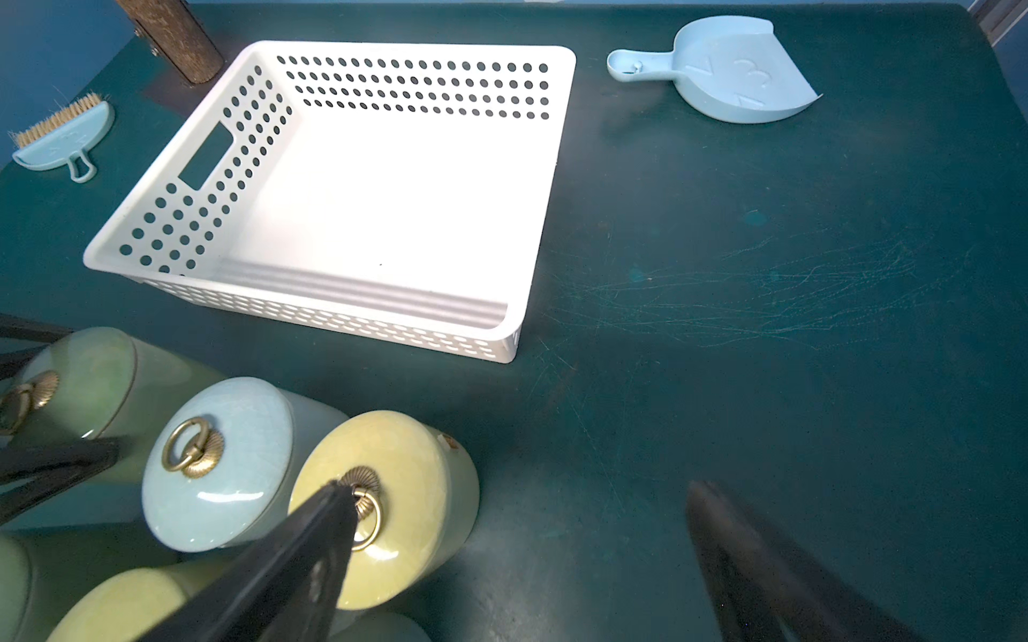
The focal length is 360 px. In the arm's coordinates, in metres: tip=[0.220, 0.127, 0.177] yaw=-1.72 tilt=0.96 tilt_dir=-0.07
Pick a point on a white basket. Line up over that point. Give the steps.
White basket: at (365, 212)
Going straight down, the gripper lands at: (542, 515)
Offset right in the image: about -0.175 m
Offset up in the image: about 0.256 m
Image right, in the arm's axes = (cos(yaw), sin(yaw)) = (cos(-1.72), sin(-1.72)) = (-0.149, -0.989)
Image up, in the arm's axes = (-sin(yaw), cos(yaw)) = (0.989, -0.149)
Move = offset right * image right + offset up * image up = -0.175 * (-0.149, -0.989) + 0.256 * (0.989, -0.149) = (0.279, 0.135) m
New position = tip + move = (0.220, 0.127) + (0.279, 0.135) = (0.499, 0.262) m
Distance to move = sqrt(0.279^2 + 0.135^2) = 0.310 m
Lined up to begin with (within 0.02 m)? 0.310 >= 0.02, so no
